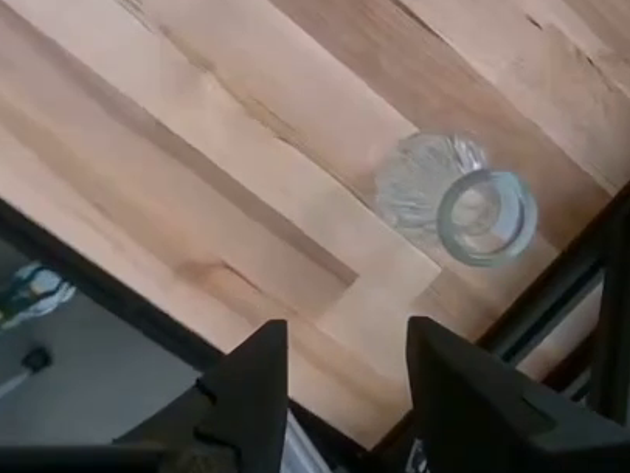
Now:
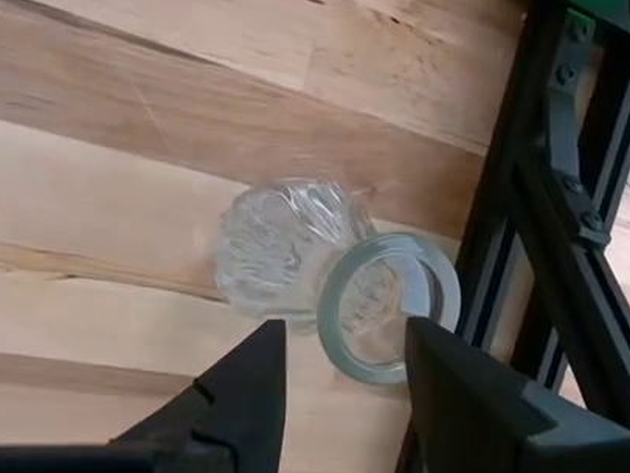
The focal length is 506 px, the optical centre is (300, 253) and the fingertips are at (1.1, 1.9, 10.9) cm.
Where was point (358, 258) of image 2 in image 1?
[475, 179]
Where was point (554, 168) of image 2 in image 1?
out of view
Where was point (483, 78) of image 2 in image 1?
out of view
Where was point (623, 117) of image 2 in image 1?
out of view
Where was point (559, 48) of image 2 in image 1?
out of view
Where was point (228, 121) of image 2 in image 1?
[430, 82]
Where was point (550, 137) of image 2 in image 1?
out of view
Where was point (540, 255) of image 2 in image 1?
[614, 283]
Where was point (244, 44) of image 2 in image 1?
[469, 34]
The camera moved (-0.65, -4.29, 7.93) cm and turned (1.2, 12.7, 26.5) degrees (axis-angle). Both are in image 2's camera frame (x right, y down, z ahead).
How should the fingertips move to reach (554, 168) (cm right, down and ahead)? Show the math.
Same point in image 1: out of view, so can't triangulate
Depth by eye ≈ 21.9 cm
Right of the camera = (x - centre x) · depth / focal length = (554 - 300) · 21.9 / 506 = 11.0 cm
Down from the camera = (y - centre y) · depth / focal length = (168 - 253) · 21.9 / 506 = -3.7 cm
Offset = (right, down, depth) - fingertips = (11.0, -3.7, 21.9) - (1.1, 1.9, 10.9) = (9.9, -5.6, 11.0) cm
Would closing now pinch that exact spot? no
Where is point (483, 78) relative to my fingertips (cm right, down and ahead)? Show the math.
Same point in image 1: out of view, so can't triangulate
Depth by eye ≈ 24.6 cm
Right of the camera = (x - centre x) · depth / focal length = (483 - 300) · 24.6 / 506 = 8.9 cm
Down from the camera = (y - centre y) · depth / focal length = (78 - 253) · 24.6 / 506 = -8.5 cm
Offset = (right, down, depth) - fingertips = (8.9, -8.5, 24.6) - (1.1, 1.9, 10.9) = (7.8, -10.4, 13.7) cm
Would closing now pinch that exact spot? no
